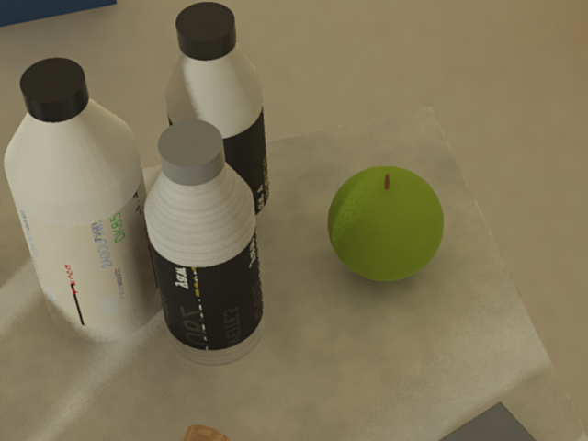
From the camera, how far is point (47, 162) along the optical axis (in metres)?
0.59

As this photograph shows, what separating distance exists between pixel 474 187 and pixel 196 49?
1213 millimetres

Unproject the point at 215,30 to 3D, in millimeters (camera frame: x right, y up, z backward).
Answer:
(-39, 95, -628)

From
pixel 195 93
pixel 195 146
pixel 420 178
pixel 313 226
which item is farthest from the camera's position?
pixel 313 226

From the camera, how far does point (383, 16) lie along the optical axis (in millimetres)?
2041

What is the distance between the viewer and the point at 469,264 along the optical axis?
0.71 m

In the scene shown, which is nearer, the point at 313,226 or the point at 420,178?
the point at 420,178

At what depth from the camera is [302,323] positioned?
2.267 feet

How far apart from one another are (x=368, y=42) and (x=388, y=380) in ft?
4.55

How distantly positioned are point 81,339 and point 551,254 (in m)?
1.13

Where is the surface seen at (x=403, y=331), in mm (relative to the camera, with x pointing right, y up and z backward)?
(60, -60, -686)

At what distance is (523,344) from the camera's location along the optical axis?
678 mm

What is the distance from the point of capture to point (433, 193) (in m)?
0.69

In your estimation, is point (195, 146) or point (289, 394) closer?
point (195, 146)

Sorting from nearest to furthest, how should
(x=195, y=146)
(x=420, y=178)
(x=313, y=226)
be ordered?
(x=195, y=146), (x=420, y=178), (x=313, y=226)

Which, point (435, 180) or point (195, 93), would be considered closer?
point (195, 93)

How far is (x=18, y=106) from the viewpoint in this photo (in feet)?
6.36

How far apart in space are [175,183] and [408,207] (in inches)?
5.61

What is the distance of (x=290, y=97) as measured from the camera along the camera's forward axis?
192.9cm

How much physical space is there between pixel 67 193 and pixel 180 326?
101 millimetres

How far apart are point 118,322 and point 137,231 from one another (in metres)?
0.06

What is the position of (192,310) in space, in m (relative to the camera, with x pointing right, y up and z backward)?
(-0.051, -0.045, -0.637)

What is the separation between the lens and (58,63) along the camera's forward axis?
588 mm
